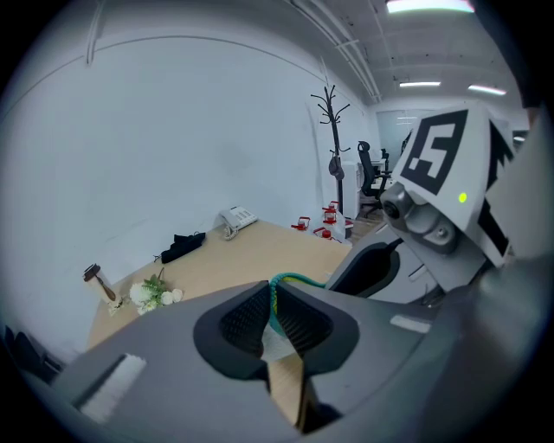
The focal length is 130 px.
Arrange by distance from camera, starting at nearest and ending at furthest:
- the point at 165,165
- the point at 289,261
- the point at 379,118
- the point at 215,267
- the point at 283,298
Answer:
the point at 283,298
the point at 289,261
the point at 215,267
the point at 165,165
the point at 379,118

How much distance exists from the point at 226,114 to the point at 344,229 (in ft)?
4.467

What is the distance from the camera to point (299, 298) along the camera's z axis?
74 mm

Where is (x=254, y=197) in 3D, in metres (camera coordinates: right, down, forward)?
(-0.145, -0.154, 0.919)

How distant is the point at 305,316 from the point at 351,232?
1892mm

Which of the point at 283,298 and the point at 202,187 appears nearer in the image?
the point at 283,298

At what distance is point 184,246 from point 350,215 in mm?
2107

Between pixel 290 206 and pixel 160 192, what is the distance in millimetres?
980

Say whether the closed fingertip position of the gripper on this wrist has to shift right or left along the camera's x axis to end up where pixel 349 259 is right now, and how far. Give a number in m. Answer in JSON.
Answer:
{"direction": "right", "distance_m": 0.072}

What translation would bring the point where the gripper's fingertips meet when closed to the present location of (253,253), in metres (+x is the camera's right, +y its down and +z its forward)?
(-0.086, 0.073, 0.360)

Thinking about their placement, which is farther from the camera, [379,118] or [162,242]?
[379,118]

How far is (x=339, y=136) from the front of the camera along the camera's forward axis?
164.8 cm

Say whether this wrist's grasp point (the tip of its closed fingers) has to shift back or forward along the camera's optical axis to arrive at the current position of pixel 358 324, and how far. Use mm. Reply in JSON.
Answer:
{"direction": "back", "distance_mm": 69}

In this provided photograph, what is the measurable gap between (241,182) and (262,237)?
1.491 feet

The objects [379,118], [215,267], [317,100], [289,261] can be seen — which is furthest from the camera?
[379,118]

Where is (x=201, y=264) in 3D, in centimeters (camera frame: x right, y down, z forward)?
(-29.0, 18.0, 46.3)

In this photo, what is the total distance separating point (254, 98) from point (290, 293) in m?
1.185

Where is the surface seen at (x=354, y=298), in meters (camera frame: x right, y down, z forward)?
(0.046, 0.046, 0.060)

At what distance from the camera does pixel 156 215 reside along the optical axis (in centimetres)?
53.7

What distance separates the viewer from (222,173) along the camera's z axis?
0.738 m

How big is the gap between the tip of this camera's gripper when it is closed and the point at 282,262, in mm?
296

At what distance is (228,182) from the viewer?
0.775 metres

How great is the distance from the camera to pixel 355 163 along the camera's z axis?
1.598 metres

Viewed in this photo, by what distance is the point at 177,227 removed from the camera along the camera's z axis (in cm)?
62.1

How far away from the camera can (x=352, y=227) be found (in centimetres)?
171.2

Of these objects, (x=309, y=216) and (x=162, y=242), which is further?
(x=309, y=216)

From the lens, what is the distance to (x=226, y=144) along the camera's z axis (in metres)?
0.717
